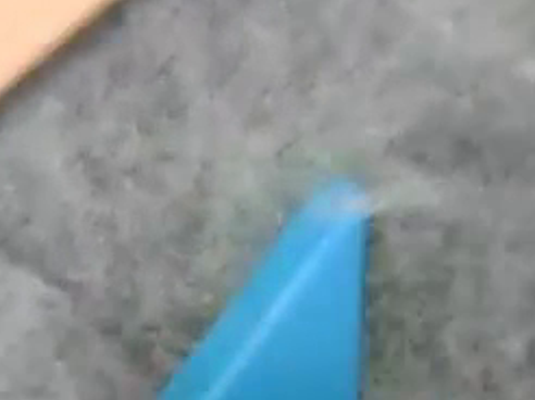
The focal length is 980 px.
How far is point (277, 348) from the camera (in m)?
0.12
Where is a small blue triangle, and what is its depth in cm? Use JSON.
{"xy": [264, 392], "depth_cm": 11.7}
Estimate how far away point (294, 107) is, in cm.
11.6
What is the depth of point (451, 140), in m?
0.12
